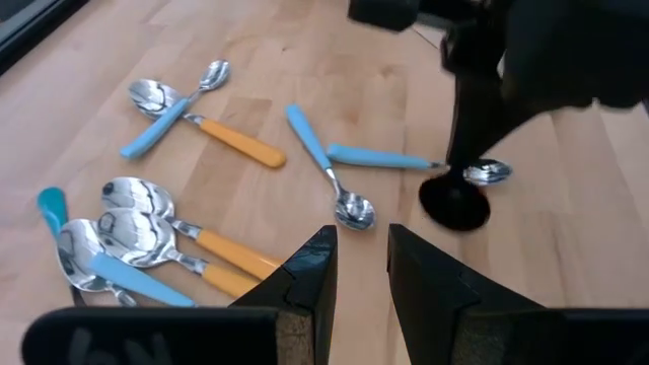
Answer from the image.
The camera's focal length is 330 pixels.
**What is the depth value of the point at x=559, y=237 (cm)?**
25.3

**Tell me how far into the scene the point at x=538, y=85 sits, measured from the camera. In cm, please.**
12.0

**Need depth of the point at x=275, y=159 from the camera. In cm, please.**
30.2

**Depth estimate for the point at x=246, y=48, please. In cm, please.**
41.2

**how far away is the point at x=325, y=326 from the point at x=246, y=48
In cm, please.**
40.6

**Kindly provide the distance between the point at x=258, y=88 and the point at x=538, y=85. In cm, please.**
30.1

